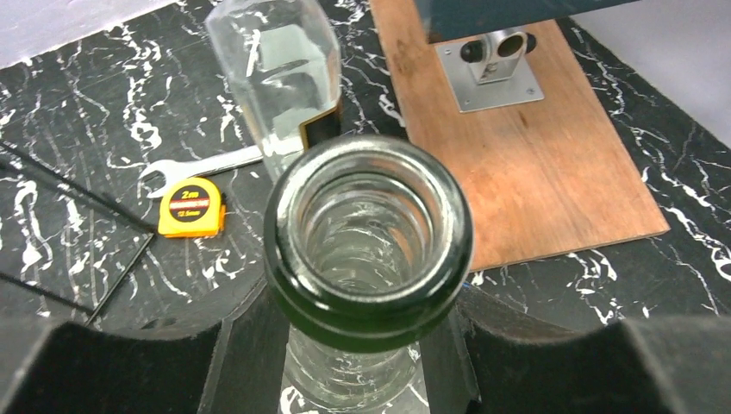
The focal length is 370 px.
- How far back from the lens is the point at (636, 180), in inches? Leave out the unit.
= 15
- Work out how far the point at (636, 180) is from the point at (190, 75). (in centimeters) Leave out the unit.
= 50
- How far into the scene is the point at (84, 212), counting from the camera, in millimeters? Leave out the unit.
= 369
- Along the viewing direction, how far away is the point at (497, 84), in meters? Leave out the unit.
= 0.42
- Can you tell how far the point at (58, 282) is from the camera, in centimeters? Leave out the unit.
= 34
